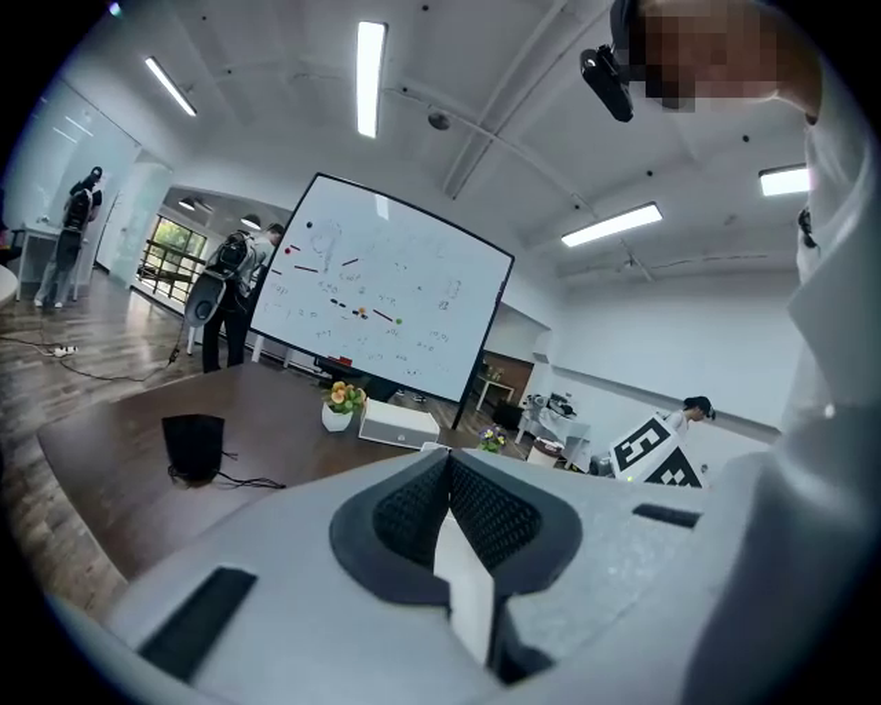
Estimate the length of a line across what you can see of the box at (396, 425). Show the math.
Real size: about 23.6 cm
Edge pixels: (362, 418), (438, 435)
Size in the image = sqrt((438 - 362)^2 + (435 - 418)^2) = 78 px
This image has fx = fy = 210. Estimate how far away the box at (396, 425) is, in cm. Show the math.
Depth = focal length * real size / size in the image = 210 * 23.6 / 78 = 63.5 cm
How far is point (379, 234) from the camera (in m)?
0.914
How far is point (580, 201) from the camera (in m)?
1.716
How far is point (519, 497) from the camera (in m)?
0.056
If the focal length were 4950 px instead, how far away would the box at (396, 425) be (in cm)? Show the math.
Depth = focal length * real size / size in the image = 4950 * 23.6 / 78 = 1497.7 cm
